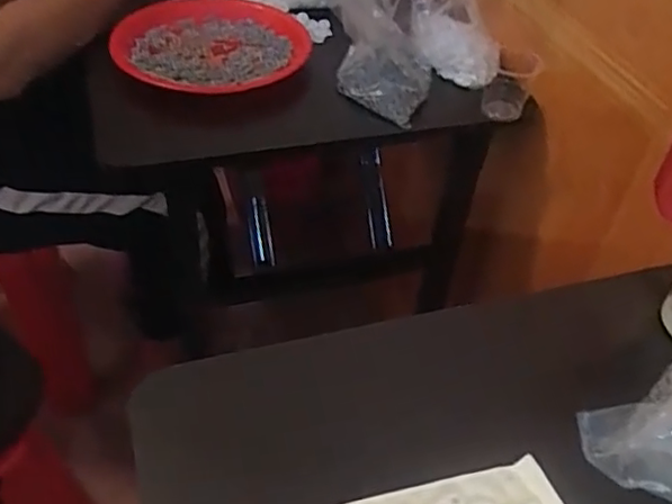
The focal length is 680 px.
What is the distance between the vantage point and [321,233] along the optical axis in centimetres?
100.5

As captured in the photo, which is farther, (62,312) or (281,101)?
(62,312)

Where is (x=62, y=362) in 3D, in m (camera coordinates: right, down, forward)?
(-0.551, 0.223, 1.377)

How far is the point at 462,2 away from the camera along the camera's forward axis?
0.862 metres

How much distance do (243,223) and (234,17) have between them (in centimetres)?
30.3

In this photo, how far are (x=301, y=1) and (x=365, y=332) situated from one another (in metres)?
0.602

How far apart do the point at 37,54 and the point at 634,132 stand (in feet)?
2.271

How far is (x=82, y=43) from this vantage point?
82.8cm

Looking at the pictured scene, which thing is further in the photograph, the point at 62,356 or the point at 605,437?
the point at 62,356

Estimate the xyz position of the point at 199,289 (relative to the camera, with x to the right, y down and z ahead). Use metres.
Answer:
(-0.242, 0.067, 1.212)

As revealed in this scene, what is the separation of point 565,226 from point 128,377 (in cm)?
94.1

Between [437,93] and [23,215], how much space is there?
23.86 inches

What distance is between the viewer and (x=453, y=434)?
537mm

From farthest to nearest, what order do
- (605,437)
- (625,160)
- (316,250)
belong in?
(316,250), (625,160), (605,437)

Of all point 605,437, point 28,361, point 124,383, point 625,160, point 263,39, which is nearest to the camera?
point 605,437

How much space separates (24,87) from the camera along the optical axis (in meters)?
0.852

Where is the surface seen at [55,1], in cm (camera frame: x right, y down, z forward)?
(-34.4, -30.8, 83.0)

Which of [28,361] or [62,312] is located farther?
[62,312]

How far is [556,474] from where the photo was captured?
1.801 feet

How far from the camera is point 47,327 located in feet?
4.307

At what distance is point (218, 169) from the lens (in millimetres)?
941

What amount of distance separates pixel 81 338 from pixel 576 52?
3.341 ft

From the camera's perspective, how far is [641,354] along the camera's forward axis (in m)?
0.565
